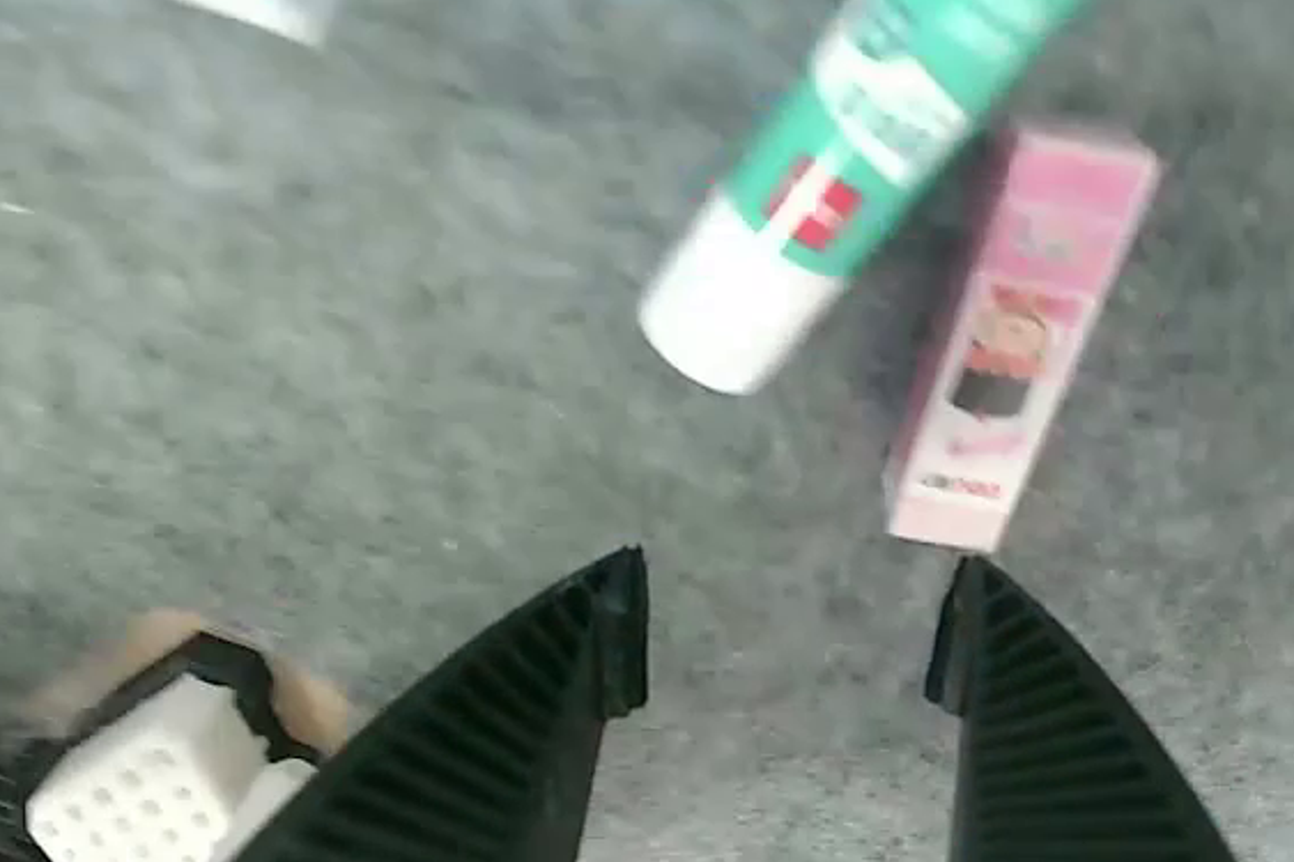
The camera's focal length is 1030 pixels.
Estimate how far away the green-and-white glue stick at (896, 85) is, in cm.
11.9
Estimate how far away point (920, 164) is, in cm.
12.0
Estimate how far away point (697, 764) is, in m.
0.205
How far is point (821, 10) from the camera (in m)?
0.128
